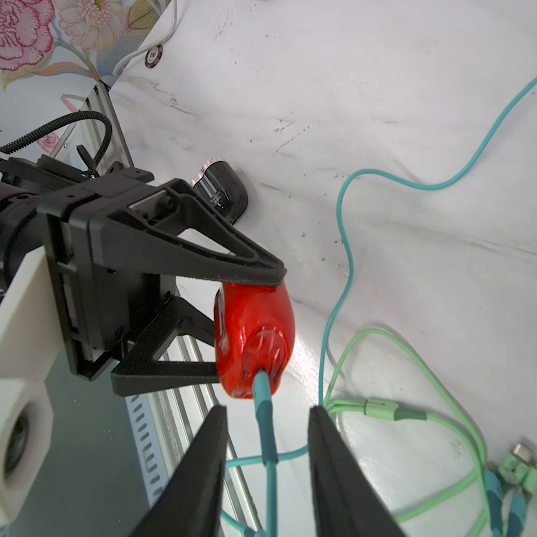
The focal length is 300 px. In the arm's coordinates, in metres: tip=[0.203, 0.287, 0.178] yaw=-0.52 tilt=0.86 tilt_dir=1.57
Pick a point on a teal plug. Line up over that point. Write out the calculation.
Teal plug: at (262, 399)
Spot straight below the gripper: (376, 378)
Gap right in the image: about -0.015 m
Gap up in the image: about 0.003 m
Image right, in the arm's axes = (cos(yaw), sin(yaw)) = (cos(-0.52), sin(-0.52)) = (0.868, -0.497)
Image up, in the arm's axes = (-sin(yaw), cos(yaw)) = (0.497, 0.868)
Move = gap right * image right + gap up * image up = -0.015 * (0.868, -0.497) + 0.003 * (0.497, 0.868) = (-0.012, 0.010) m
Target = tip + move = (0.203, 0.287) + (-0.012, 0.010) = (0.191, 0.297) m
Length of the move = sqrt((-0.012)^2 + 0.010^2) = 0.016 m
Already lined up (within 0.02 m)? 0.016 < 0.02, so yes
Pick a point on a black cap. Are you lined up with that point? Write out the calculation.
Black cap: at (223, 190)
Spot straight below the gripper: (376, 378)
Gap right in the image: about -0.133 m
Gap up in the image: about 0.167 m
Image right, in the arm's axes = (cos(yaw), sin(yaw)) = (cos(-0.52), sin(-0.52)) = (0.868, -0.497)
Image up, in the arm's axes = (-sin(yaw), cos(yaw)) = (0.497, 0.868)
Move = gap right * image right + gap up * image up = -0.133 * (0.868, -0.497) + 0.167 * (0.497, 0.868) = (-0.032, 0.211) m
Target = tip + move = (0.203, 0.287) + (-0.032, 0.211) = (0.171, 0.498) m
Length of the move = sqrt((-0.032)^2 + 0.211^2) = 0.213 m
Lined up (within 0.02 m)? 0.213 >= 0.02, so no
